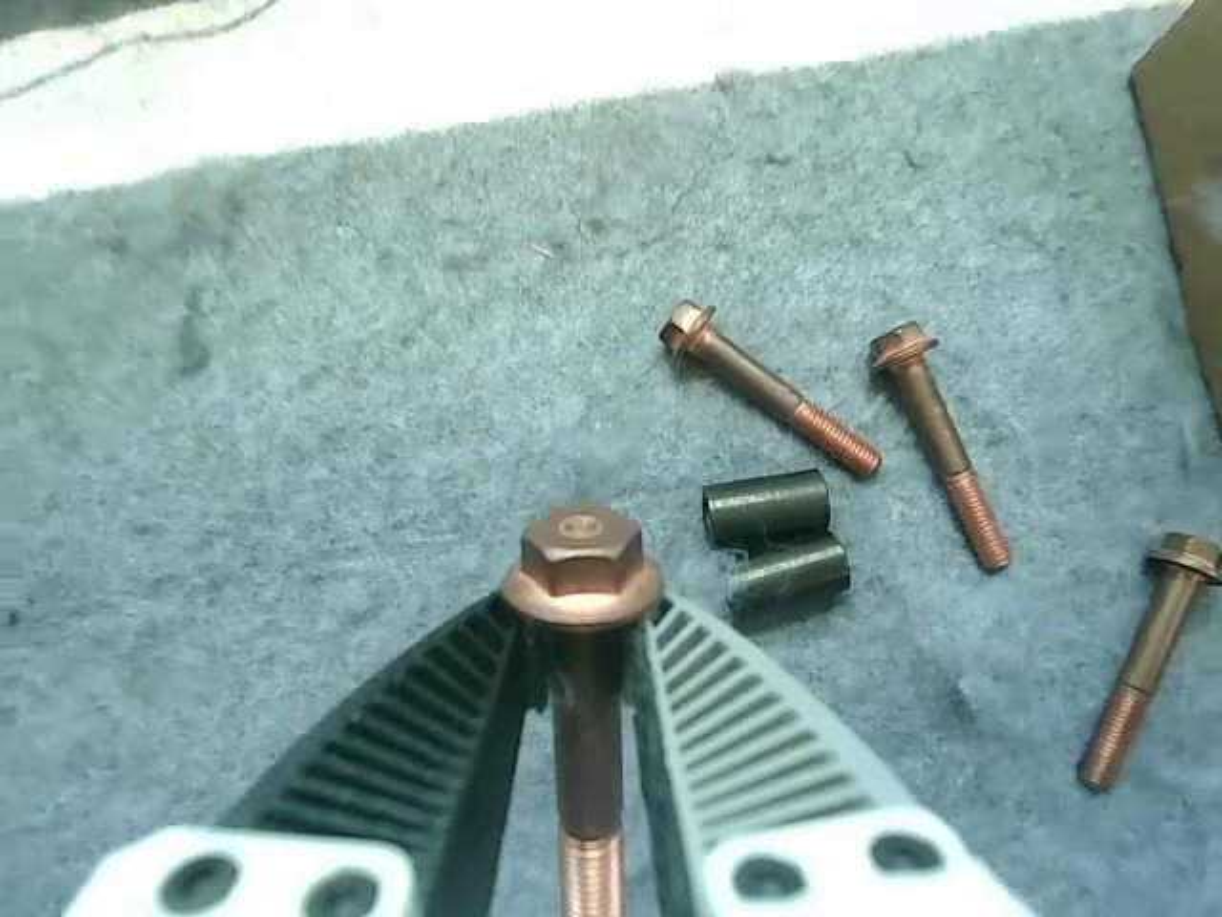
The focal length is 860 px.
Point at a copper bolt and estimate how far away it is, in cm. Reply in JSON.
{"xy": [898, 352], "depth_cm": 24.7}
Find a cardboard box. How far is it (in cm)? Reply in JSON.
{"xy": [1177, 77], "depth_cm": 24.6}
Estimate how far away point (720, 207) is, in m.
0.272
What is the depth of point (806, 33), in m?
0.278
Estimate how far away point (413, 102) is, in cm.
28.2
